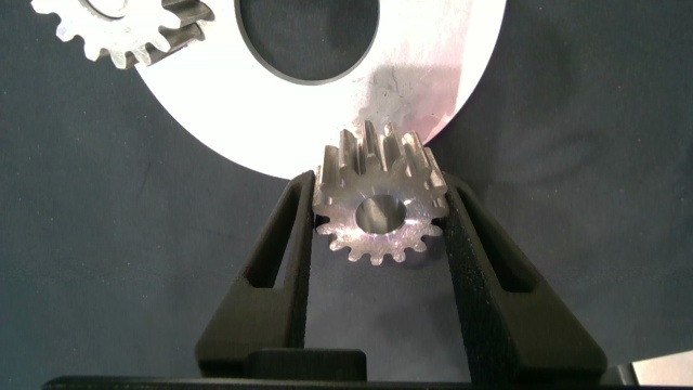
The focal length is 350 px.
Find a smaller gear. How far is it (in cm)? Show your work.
Position in the image: (378, 206)
Opposite edges: (371, 263), (392, 126)
Size in the image = sqrt((392 - 371)^2 + (263 - 126)^2) = 139 px
Physical size ≈ 4.7 cm
Depth = focal length * physical size / size in the image = 350 * 4.7 / 139 = 11.8 cm
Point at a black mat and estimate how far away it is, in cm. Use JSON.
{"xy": [88, 238], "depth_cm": 18.8}
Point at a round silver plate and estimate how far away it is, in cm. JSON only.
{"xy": [217, 119], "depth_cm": 14.7}
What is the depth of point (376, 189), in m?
0.10
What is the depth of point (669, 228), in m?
0.19
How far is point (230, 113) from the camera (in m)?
0.14
